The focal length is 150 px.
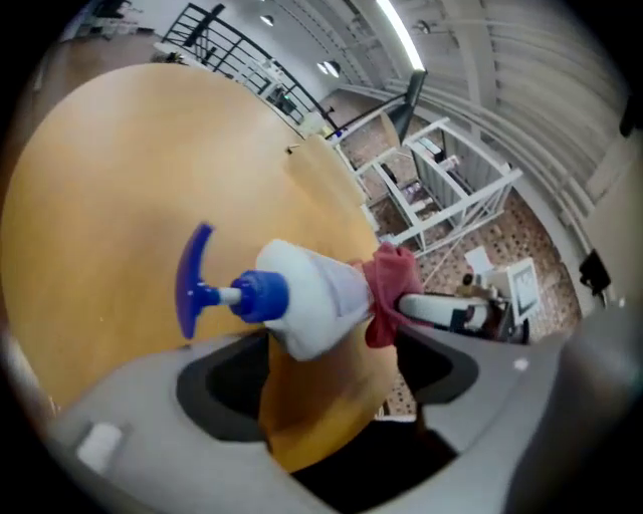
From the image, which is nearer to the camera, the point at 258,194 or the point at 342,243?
the point at 258,194

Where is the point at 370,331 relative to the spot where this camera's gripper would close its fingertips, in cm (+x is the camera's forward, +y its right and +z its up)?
(5.9, 4.3, -4.0)

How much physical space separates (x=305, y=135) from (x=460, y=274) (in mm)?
1621

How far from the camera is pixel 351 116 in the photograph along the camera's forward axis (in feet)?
9.364

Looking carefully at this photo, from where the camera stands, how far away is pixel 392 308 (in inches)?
5.70

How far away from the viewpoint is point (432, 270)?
1.328 m

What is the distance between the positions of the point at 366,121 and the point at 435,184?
2572 mm

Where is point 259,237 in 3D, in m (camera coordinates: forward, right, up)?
(0.148, -0.071, 0.018)

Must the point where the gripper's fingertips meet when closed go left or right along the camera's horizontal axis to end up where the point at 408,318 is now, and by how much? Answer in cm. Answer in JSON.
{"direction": "right", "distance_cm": 7.6}

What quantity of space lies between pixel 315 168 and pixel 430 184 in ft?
5.363

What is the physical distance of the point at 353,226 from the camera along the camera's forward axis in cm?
47.0

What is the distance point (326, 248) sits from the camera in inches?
10.14

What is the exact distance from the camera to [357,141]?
256.6 cm

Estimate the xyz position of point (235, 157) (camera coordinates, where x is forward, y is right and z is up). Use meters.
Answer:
(0.162, -0.124, 0.131)

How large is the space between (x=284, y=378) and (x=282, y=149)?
0.408 m

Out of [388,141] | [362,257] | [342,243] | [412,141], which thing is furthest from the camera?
[388,141]

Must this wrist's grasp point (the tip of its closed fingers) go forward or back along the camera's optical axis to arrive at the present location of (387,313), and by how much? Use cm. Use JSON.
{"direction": "forward", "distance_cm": 3.4}

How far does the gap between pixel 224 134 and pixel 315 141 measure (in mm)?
218

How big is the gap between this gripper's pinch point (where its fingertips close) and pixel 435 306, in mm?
99

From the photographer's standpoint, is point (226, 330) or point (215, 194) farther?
point (215, 194)

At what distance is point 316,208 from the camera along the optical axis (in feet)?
0.987

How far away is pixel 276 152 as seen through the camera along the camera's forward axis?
27.0 centimetres

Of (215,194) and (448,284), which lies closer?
(215,194)

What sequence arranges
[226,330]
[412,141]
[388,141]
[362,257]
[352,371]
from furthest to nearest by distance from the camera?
[388,141]
[412,141]
[362,257]
[352,371]
[226,330]

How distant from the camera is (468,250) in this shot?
45.31 inches

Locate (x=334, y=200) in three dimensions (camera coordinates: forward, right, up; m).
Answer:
(0.400, 0.016, 0.151)

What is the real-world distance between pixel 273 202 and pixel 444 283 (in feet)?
5.255
